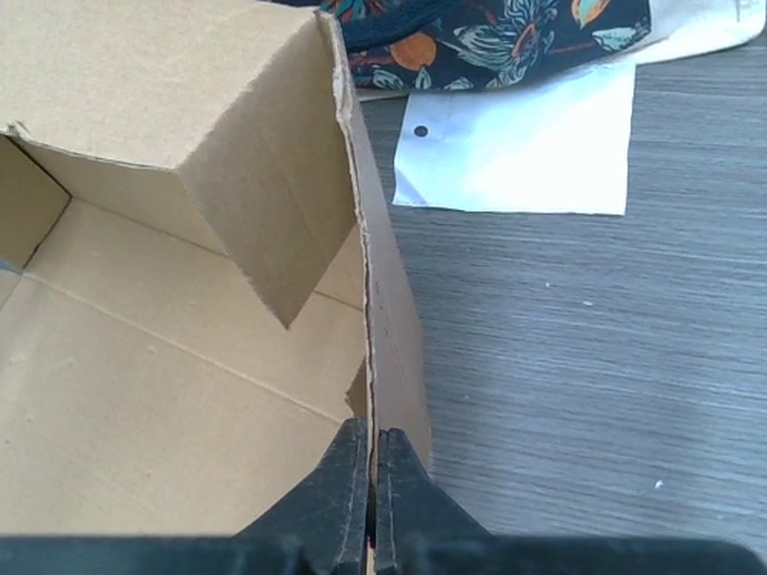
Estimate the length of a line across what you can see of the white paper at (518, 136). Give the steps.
Physical size ≈ 12.3 cm
Endpoints: (400, 134), (627, 139)
Size in pixels = √((627 - 400)² + (139 - 134)²) = 227 px
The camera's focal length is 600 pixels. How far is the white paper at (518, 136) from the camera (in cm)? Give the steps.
Distance = focal length × physical size / size in pixels = 600 × 12.3 / 227 = 32.5 cm
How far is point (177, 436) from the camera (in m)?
0.307
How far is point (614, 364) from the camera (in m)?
0.278
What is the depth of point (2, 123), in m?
0.150
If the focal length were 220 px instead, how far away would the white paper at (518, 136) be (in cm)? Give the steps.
Distance = focal length × physical size / size in pixels = 220 × 12.3 / 227 = 11.9 cm
